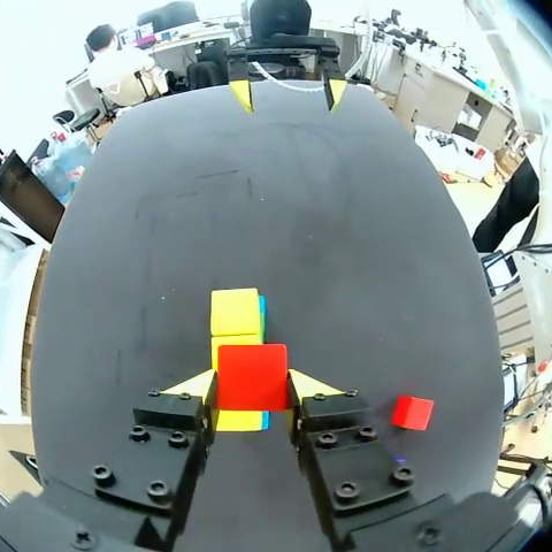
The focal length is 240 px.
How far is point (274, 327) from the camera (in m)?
0.238
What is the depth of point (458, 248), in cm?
25.1
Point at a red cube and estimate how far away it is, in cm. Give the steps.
Pixel: (252, 376)
Edges: (217, 377), (289, 377)
Span in pixels = 289 - 217 = 72 px
True span ~ 3.1 cm
Distance from the camera = focal length * true span / span in pixels = 240 * 3.1 / 72 = 10.3 cm
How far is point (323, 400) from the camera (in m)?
0.077
